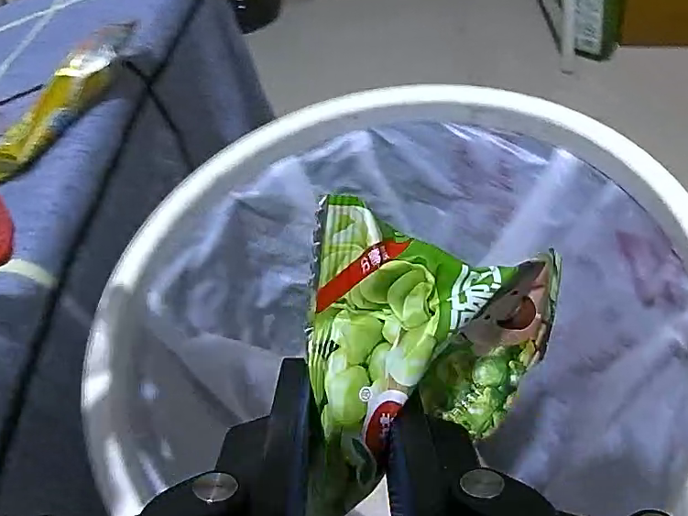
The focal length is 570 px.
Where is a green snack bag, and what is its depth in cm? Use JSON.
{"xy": [401, 318], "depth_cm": 10.4}
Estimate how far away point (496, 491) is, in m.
0.07
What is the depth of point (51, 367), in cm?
20.5
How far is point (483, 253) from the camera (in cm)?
27.9
